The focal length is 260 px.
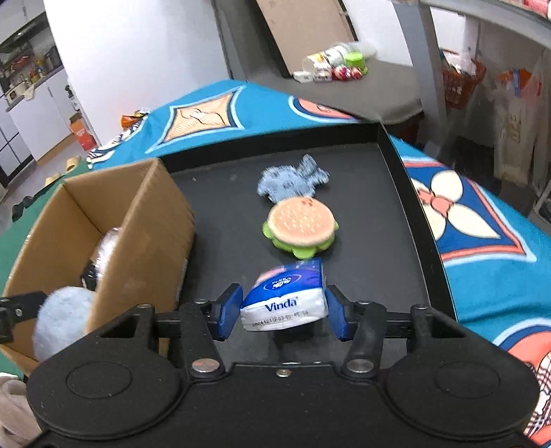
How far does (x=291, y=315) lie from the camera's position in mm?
123

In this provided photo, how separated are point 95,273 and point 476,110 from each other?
897 millimetres

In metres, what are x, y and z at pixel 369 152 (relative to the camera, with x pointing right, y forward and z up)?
(0.118, 0.307, 0.090)

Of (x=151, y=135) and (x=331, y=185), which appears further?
(x=151, y=135)

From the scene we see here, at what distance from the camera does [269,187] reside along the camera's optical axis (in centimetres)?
27.7

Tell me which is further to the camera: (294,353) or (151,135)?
(151,135)

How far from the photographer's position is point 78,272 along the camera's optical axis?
24.9 centimetres

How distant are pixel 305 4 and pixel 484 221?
81.8 cm

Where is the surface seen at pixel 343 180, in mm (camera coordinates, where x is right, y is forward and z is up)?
(76, 286, 49)

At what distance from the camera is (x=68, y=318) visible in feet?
0.381

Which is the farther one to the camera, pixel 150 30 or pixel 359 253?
pixel 150 30

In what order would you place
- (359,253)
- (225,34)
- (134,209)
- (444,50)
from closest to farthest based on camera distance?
(134,209) < (359,253) < (444,50) < (225,34)

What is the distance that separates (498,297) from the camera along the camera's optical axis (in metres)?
0.168

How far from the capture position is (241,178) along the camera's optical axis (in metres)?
0.321

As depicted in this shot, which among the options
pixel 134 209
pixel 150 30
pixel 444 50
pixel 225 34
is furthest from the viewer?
pixel 225 34

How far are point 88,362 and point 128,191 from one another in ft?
0.733

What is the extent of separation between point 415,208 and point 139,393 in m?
0.245

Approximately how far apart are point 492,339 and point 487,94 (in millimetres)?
580

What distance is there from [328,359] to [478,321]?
137 millimetres

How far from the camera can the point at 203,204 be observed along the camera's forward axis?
0.308m

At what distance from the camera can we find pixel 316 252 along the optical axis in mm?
238

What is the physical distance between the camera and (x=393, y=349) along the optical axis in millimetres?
168

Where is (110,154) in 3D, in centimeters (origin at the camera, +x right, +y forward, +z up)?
(-35.9, 47.7, 15.0)
